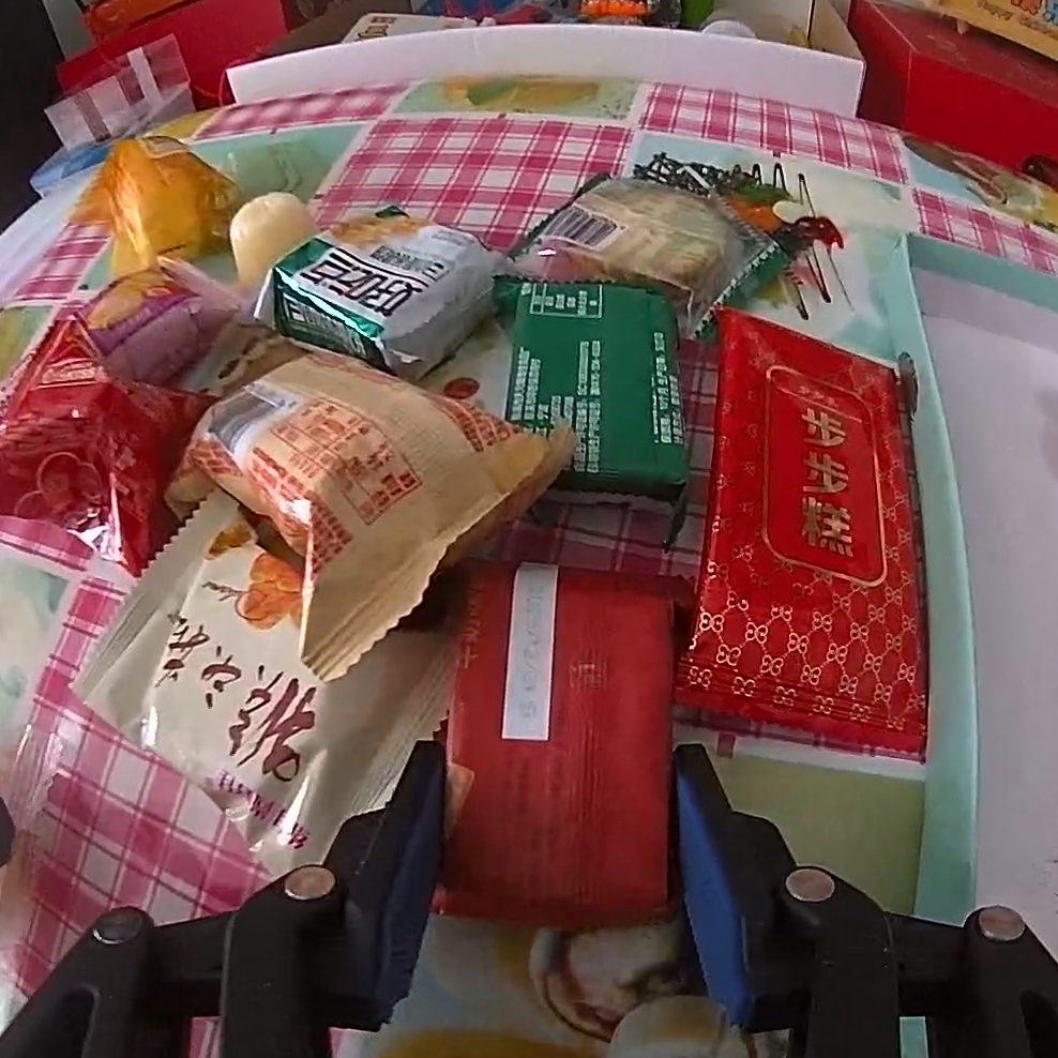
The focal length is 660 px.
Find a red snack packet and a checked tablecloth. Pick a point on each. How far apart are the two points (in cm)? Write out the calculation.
Red snack packet: at (562, 743), depth: about 11.2 cm
Checked tablecloth: at (498, 144), depth: about 24.0 cm
Difference in the image plane: about 22.1 cm
Depth difference = 24.0 - 11.2 = 12.8 cm
Total distance = sqrt(difference in the image plane^2 + depth difference^2) = sqrt(22.1^2 + 12.8^2) = 25.5 cm
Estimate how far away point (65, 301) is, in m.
0.233
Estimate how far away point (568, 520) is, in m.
0.161
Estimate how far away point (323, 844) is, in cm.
11.6
